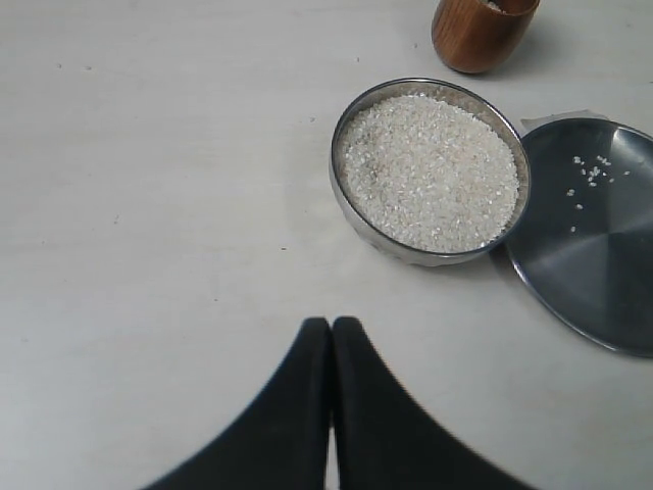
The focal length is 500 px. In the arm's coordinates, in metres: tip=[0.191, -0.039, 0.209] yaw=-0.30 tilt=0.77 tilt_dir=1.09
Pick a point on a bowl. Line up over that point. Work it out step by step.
Bowl: pixel (342, 195)
Where the gripper would land: (264, 402)
Offset right in the picture ≈ 0.037 m
Offset up in the picture ≈ 0.119 m
Picture right, in the arm's axes = (cos(yaw), sin(yaw)) = (cos(-0.30), sin(-0.30)) = (0.955, -0.296)
Picture up, in the arm's axes = (-sin(yaw), cos(yaw)) = (0.296, 0.955)
Move = offset right × picture right + offset up × picture up = 0.037 × (0.955, -0.296) + 0.119 × (0.296, 0.955) = (0.071, 0.103) m
Target = tip + move = (0.191, -0.039) + (0.071, 0.103) = (0.262, 0.064) m
Length of the move = √(0.071² + 0.103²) = 0.125 m
Already lined up (within 0.02 m)? 0.125 ≥ 0.02, so no
